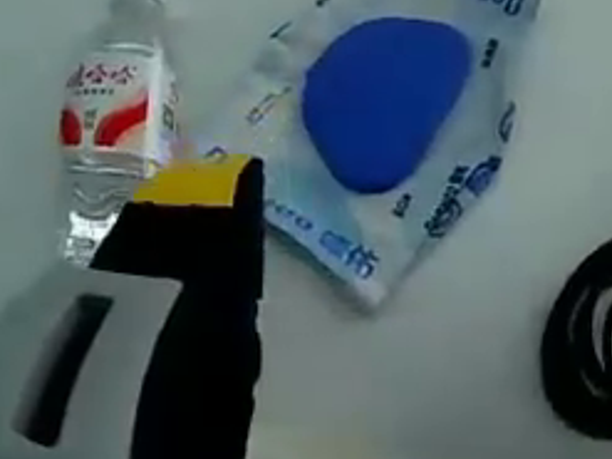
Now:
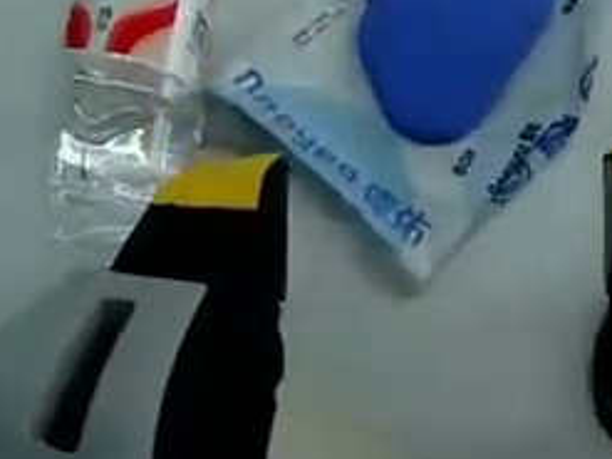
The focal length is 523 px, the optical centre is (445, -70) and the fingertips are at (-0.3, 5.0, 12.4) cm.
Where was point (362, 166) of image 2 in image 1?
[316, 217]
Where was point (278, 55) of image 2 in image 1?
[236, 133]
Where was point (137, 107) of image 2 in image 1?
[127, 187]
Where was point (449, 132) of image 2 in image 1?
[387, 181]
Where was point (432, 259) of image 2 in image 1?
[383, 288]
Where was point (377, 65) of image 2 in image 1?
[321, 132]
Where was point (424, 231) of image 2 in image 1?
[374, 266]
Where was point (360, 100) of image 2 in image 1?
[309, 162]
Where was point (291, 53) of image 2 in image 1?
[246, 129]
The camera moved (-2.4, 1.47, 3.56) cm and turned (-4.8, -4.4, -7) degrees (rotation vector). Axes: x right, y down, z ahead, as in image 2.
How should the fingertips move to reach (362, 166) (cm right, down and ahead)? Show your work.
Same point in image 1: (316, 217)
Lens distortion: too large to triangulate
Depth by eye ≈ 17.5 cm
Right of the camera ≈ -3.0 cm
Down from the camera ≈ 8.6 cm
Offset = (right, down, depth) - fingertips = (-3.0, 8.6, 17.5) - (-0.3, 5.0, 12.4) = (-2.7, 3.6, 5.1) cm
Is that point where the fingertips would close? no
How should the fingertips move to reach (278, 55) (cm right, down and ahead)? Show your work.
Same point in image 1: (236, 133)
Lens distortion: too large to triangulate
Depth by eye ≈ 19.5 cm
Right of the camera ≈ -6.6 cm
Down from the camera ≈ 4.9 cm
Offset = (right, down, depth) - fingertips = (-6.6, 4.9, 19.5) - (-0.3, 5.0, 12.4) = (-6.3, -0.1, 7.1) cm
Is that point where the fingertips would close? no
